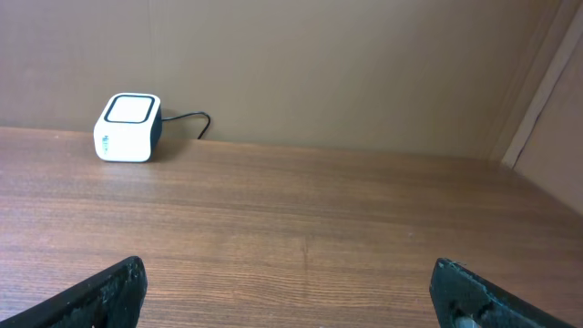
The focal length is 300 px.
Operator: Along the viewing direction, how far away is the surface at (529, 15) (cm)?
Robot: 55.4 cm
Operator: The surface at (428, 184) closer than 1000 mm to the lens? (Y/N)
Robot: Y
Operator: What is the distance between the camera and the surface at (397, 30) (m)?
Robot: 0.558 m
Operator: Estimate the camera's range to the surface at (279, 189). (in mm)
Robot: 479 mm
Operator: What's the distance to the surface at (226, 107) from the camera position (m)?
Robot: 0.612 m
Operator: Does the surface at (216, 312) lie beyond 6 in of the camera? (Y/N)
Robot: Y
